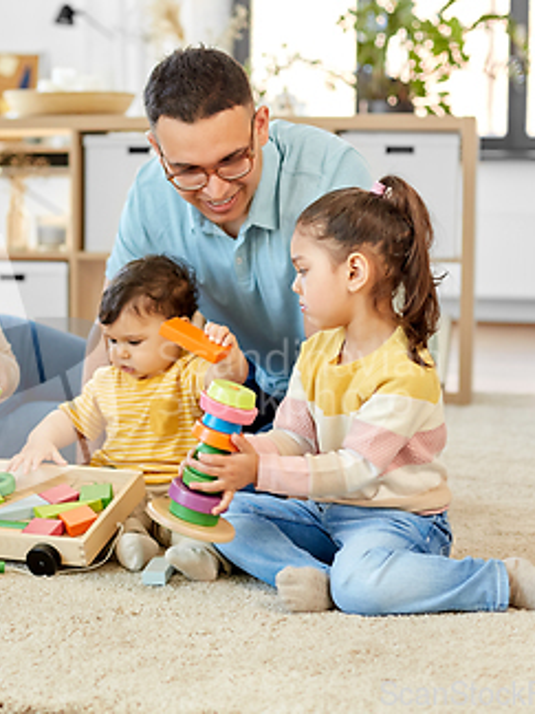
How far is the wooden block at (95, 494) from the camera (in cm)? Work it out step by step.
Edge pixels: (79, 495), (113, 495)
Real size: about 4.6 cm
Size in the image = 113 - 79 = 34 px
Focal length: about 1040 px
Depth = focal length * real size / size in the image = 1040 * 4.6 / 34 = 140.7 cm
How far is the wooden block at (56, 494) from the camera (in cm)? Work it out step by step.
Edge pixels: (41, 497), (77, 490)
Real size: about 4.9 cm
Size in the image = sqrt((77 - 41)^2 + (497 - 490)^2) = 37 px
Depth = focal length * real size / size in the image = 1040 * 4.9 / 37 = 137.7 cm
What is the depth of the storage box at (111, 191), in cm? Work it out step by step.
Edge pixels: (108, 132), (110, 251)
Real size: about 30.9 cm
Size in the image = sqrt((110 - 108)^2 + (251 - 132)^2) = 119 px
Depth = focal length * real size / size in the image = 1040 * 30.9 / 119 = 270.1 cm
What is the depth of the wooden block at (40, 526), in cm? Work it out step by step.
Edge pixels: (23, 529), (64, 531)
Real size: about 5.2 cm
Size in the image = sqrt((64 - 23)^2 + (531 - 529)^2) = 41 px
Depth = focal length * real size / size in the image = 1040 * 5.2 / 41 = 131.9 cm
